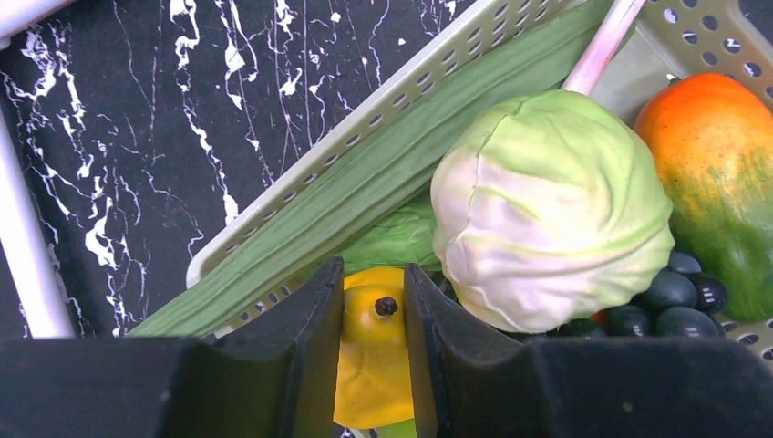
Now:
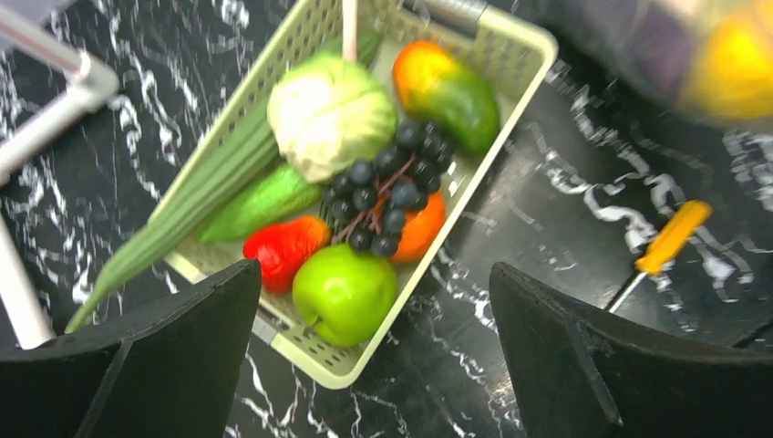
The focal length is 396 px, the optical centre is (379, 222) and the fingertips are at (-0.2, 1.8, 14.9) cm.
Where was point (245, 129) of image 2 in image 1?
[378, 154]
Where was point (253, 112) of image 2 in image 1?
[398, 128]
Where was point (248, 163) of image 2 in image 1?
[369, 216]
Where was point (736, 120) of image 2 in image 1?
out of view
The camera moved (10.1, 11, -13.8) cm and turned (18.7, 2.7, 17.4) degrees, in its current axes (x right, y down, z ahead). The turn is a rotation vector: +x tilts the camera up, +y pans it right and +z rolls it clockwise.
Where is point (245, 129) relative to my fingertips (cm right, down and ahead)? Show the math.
In image 1: (378, 154)
Lens distortion: small
Without the rotation = (378, 154) rotated by (-18.7, -2.7, -17.4) degrees = (359, 289)
Shift in y = 289 - 129 = 160 px
Pixels from centre = 289 - 222 = 67 px
Depth = (focal length * move down - pixels from centre * move ahead) / shift = (396 * 11 - 67 * (-13.8)) / 160 = (4356 - (-924.6)) / 160 = 5280.6 / 160 = 33.0 cm
Right of the camera: about -11.2 cm
Down from the camera: about -7.9 cm
From the fingertips = (right, down, depth) - fingertips = (-11.2, -7.9, 33.0) - (-0.2, 1.8, 14.9) = (-11.0, -9.7, 18.1) cm
Between the fingers? no
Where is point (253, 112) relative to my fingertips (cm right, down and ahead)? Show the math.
In image 1: (398, 128)
Lens distortion: small
Without the rotation = (398, 128) rotated by (-18.7, -2.7, -17.4) degrees = (370, 259)
Shift in y = 259 - 112 = 147 px
Pixels from centre = 259 - 222 = 37 px
Depth = (focal length * move down - pixels from centre * move ahead) / shift = (396 * 11 - 37 * (-13.8)) / 147 = (4356 - (-510.6)) / 147 = 4866.6 / 147 = 33.1 cm
Right of the camera = (x - centre x) * depth / focal length = (253 - 379) * 33.1 / 396 = -10.5 cm
Down from the camera = (y - centre y) * depth / focal length = (112 - 222) * 33.1 / 396 = -9.2 cm
From the fingertips = (right, down, depth) - fingertips = (-10.5, -9.2, 33.1) - (-0.2, 1.8, 14.9) = (-10.3, -11.0, 18.2) cm
Between the fingers? no
